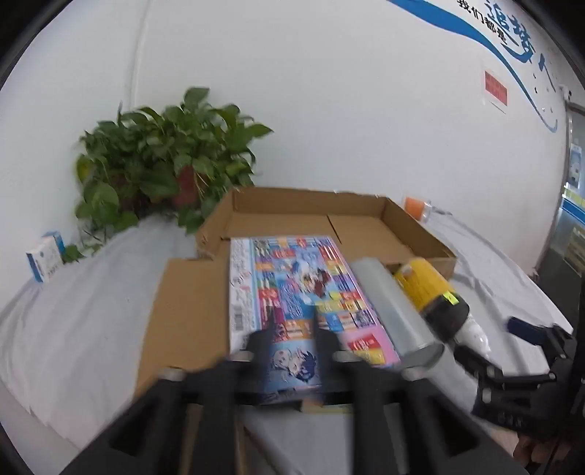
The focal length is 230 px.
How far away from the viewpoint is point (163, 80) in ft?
1.715

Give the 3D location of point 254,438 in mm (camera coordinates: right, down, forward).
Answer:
(-37, 181, 163)

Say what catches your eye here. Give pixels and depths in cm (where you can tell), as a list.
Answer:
- open cardboard box [366, 227]: 60.4 cm
- colourful game box [304, 292]

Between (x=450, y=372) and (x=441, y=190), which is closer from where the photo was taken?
(x=450, y=372)

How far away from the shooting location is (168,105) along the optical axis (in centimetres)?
57.7

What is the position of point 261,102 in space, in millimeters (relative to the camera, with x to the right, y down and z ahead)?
(-102, -512, 634)

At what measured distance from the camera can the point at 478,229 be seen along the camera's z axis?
1030 mm

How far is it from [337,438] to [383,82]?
39.55 inches

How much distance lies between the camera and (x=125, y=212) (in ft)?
1.618

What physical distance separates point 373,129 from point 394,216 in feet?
1.288

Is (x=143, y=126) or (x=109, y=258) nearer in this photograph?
(x=109, y=258)

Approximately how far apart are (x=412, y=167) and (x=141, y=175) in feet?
3.242

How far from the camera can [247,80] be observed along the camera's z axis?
1.922ft

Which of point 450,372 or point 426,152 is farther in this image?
point 426,152

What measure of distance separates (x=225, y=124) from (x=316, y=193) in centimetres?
34.7

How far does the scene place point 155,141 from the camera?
400mm

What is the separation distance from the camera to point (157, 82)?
1.701 feet

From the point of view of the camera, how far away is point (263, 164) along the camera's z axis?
0.745 metres
